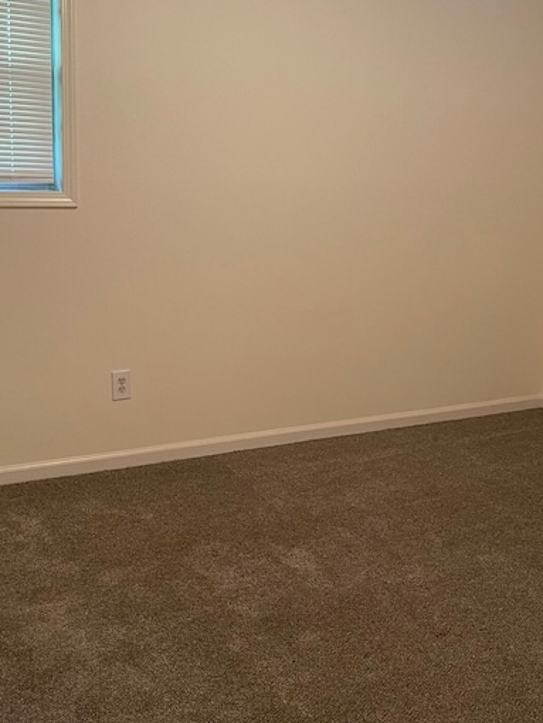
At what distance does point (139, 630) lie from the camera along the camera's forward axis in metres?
2.57

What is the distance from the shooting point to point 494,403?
4.78m

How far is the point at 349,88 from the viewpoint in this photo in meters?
4.00

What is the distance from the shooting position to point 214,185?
3.80 m

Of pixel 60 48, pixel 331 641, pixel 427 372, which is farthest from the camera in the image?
pixel 427 372

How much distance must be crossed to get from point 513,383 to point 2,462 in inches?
108

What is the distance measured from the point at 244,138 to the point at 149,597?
2.03 m

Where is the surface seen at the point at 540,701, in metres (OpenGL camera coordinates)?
(0.70, -0.88, -2.25)

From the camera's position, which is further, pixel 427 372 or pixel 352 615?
pixel 427 372

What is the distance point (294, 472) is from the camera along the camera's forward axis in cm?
383

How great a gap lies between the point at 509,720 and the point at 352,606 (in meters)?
0.65

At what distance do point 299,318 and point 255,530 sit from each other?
1225mm

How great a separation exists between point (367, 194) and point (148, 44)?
1.26 metres

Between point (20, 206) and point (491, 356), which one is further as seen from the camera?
point (491, 356)

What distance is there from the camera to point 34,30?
3.37 metres

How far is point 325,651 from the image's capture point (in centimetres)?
246

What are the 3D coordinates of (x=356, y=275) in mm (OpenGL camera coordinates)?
(418, 421, -4223)

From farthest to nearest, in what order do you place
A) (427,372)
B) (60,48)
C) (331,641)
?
(427,372)
(60,48)
(331,641)

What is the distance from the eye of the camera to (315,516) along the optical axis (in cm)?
337

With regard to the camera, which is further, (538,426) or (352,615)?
(538,426)

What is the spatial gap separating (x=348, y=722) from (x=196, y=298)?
213cm

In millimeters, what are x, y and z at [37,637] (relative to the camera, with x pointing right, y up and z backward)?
(-655, -773, -2541)

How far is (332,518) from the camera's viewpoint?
3361 mm
